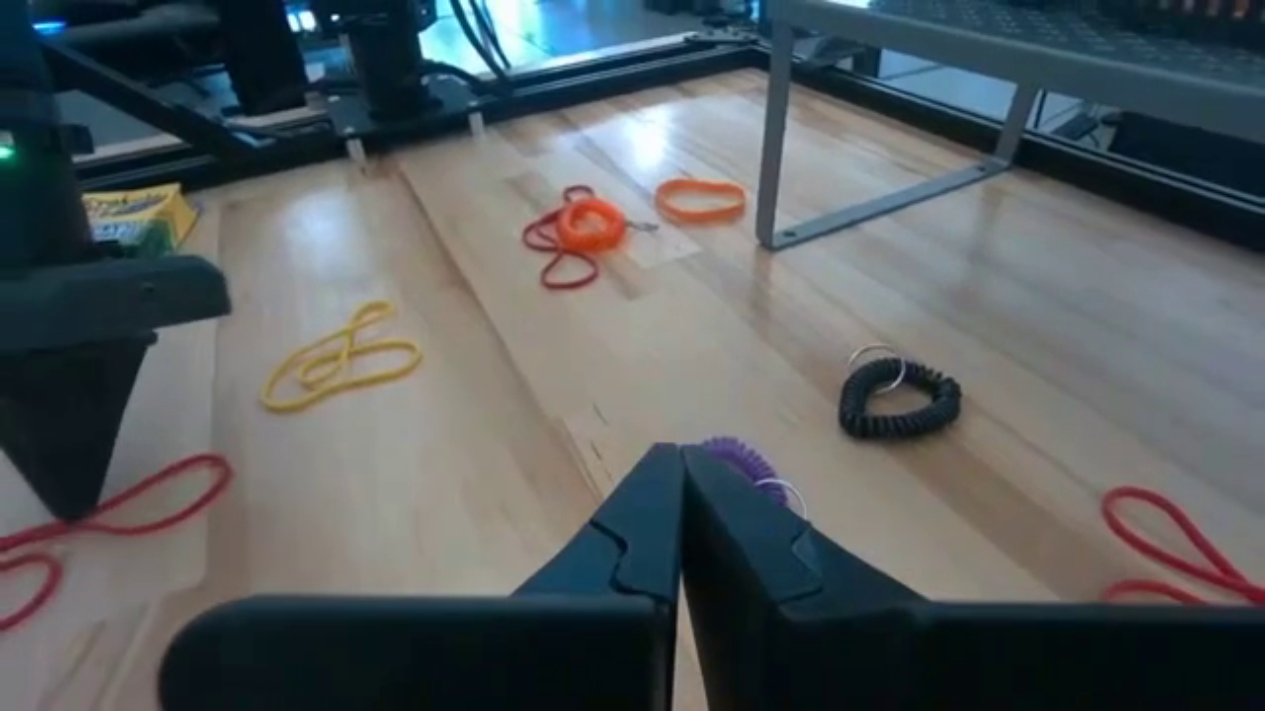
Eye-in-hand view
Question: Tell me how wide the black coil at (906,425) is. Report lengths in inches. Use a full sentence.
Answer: The estimated width of the black coil at (906,425) is 1.9 in.

